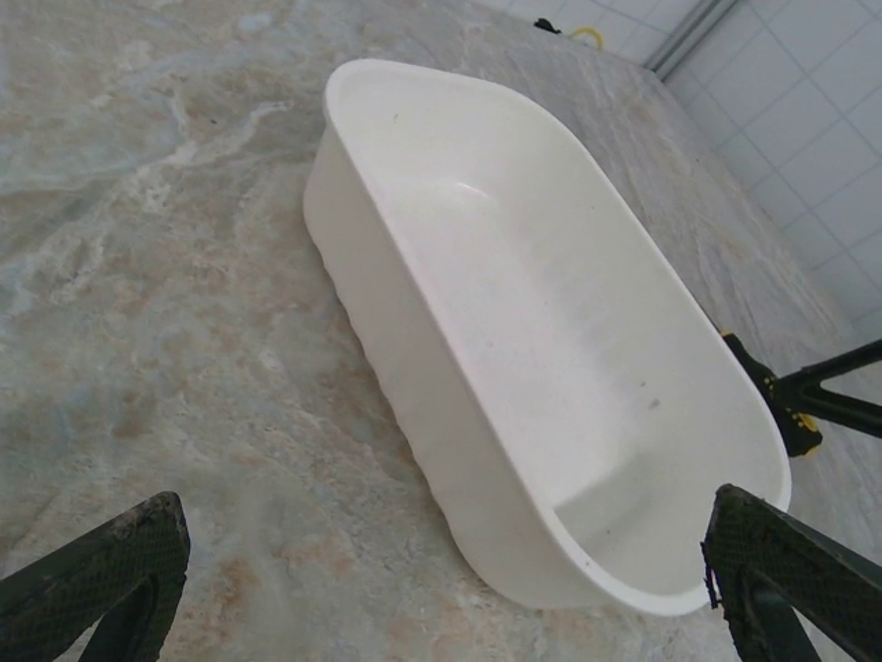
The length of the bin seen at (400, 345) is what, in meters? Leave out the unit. 0.232
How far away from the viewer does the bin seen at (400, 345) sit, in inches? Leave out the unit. 7.7
